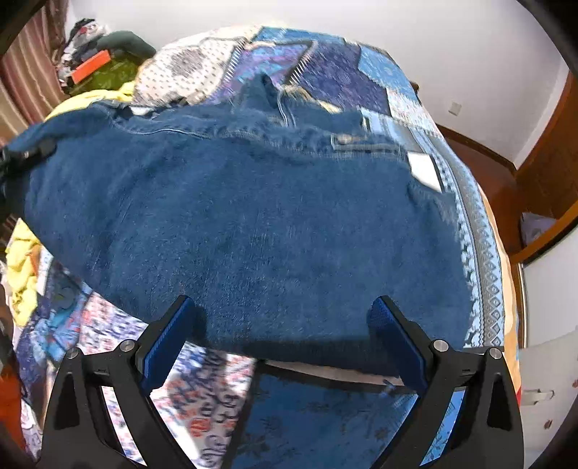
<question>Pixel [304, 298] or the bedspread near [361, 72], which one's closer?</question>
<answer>pixel [304, 298]</answer>
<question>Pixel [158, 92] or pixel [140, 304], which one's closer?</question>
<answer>pixel [140, 304]</answer>
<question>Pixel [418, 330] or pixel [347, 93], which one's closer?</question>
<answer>pixel [418, 330]</answer>
